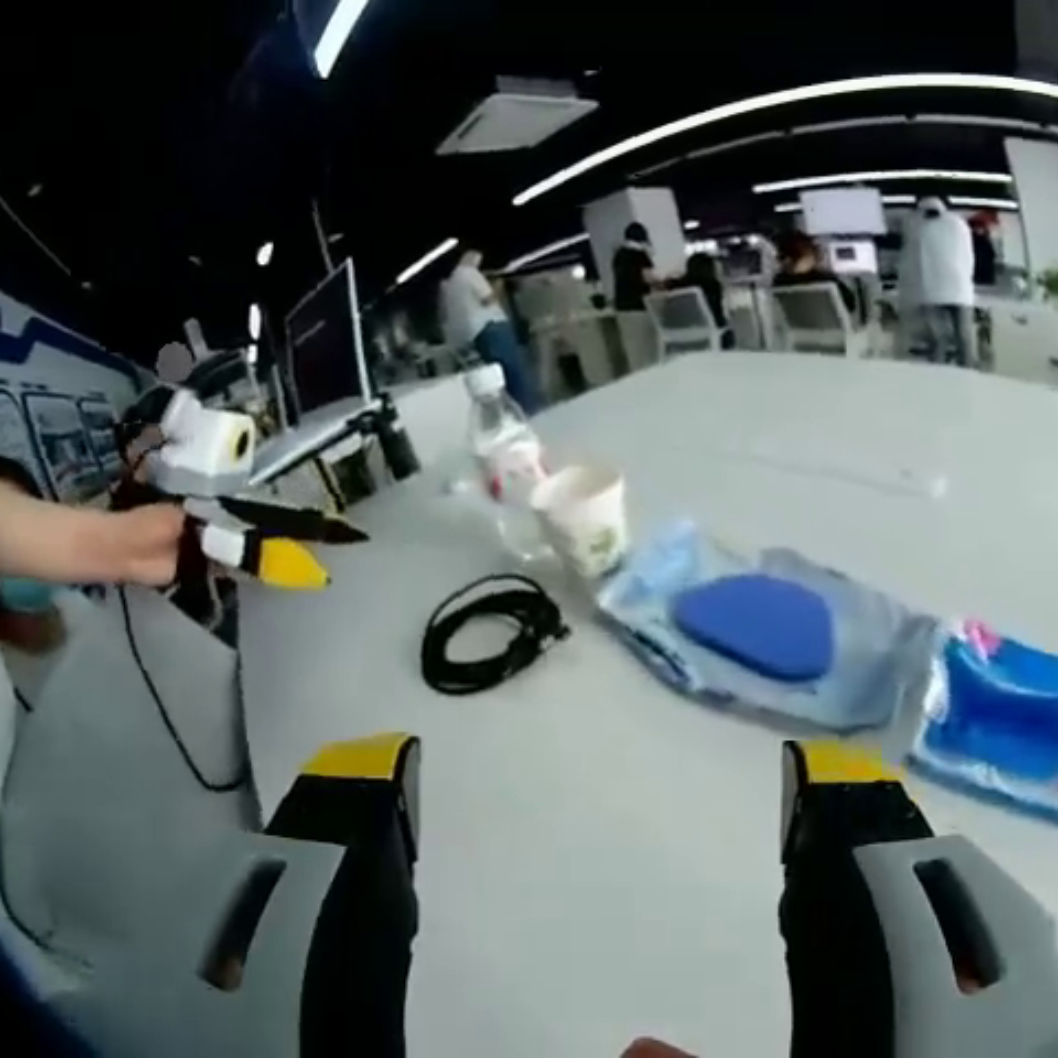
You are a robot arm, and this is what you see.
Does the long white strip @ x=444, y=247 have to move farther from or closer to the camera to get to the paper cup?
closer
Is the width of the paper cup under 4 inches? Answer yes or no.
yes
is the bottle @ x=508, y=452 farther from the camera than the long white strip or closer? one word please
closer
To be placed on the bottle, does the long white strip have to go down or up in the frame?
down
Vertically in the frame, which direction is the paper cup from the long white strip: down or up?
down
